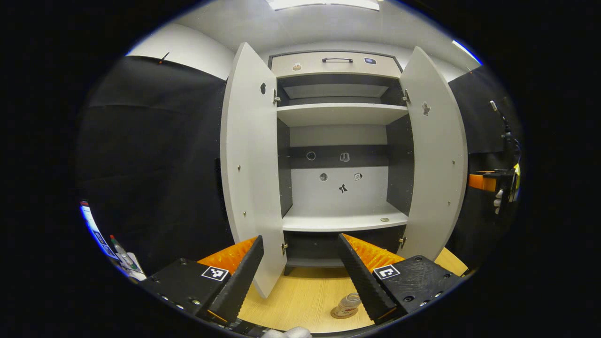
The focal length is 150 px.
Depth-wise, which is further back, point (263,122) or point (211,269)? point (263,122)
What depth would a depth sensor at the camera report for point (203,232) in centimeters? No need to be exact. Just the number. 78
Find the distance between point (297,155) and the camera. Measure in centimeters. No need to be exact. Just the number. 70
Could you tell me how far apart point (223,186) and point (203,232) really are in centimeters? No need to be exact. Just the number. 89
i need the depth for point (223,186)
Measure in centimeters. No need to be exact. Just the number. 22
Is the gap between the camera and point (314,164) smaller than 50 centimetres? Nope.
